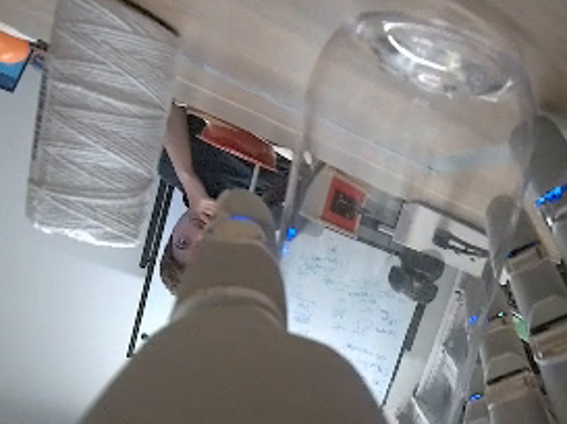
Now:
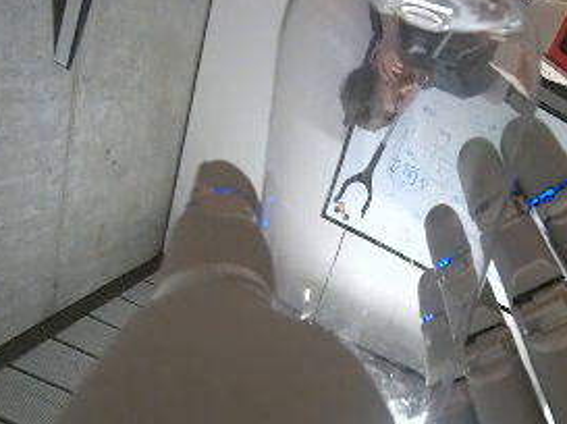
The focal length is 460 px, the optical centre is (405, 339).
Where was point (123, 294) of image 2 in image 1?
out of view
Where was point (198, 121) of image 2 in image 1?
out of view
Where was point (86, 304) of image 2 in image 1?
out of view
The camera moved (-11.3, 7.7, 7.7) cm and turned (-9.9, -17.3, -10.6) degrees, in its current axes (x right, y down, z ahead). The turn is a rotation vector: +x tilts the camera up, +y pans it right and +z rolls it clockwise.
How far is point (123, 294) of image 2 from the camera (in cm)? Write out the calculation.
Same point in image 1: out of view, so can't triangulate
Estimated depth ≈ 212.9 cm
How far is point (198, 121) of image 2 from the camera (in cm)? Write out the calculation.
Same point in image 1: out of view, so can't triangulate
Estimated depth ≈ 221.2 cm
